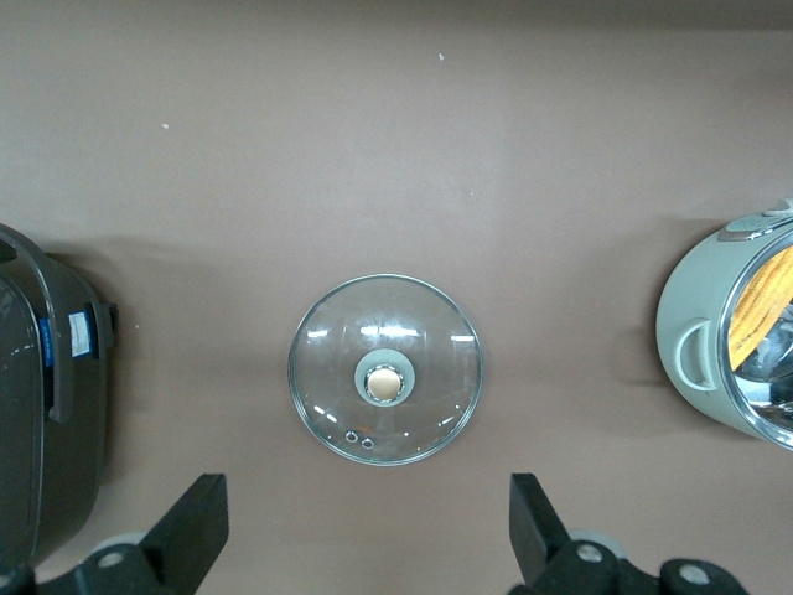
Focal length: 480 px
What's the minimum gripper opening that fits around the lid? A rough figure will do. Say it as you would aloud.
nine inches
I need the actual distance from the lid at pixel (385, 420) to the corn at pixel (763, 303), not the on-screen one. A rough figure will do. Say it as you would aloud.
seventeen inches
